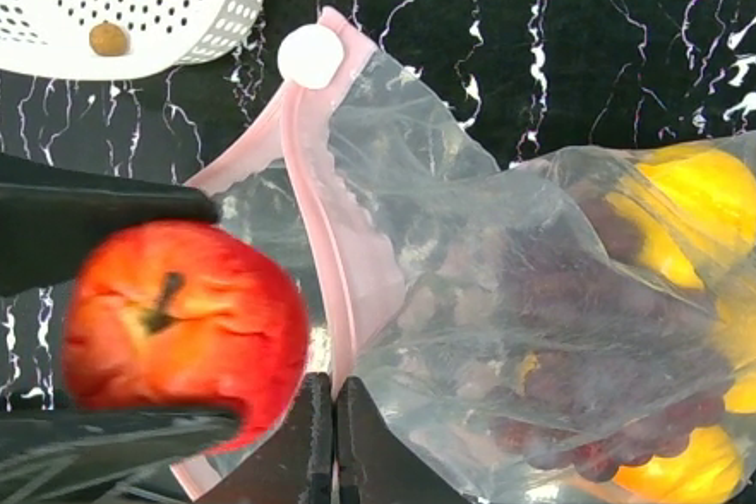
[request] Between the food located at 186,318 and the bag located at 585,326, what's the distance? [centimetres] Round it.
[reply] Best guess: 22 centimetres.
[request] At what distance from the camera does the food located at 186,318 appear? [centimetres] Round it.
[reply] Roughly 16 centimetres from the viewpoint.
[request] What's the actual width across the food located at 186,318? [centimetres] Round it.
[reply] Around 6 centimetres, I'd say.
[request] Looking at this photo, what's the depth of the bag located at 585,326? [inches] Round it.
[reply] The depth is 12 inches.
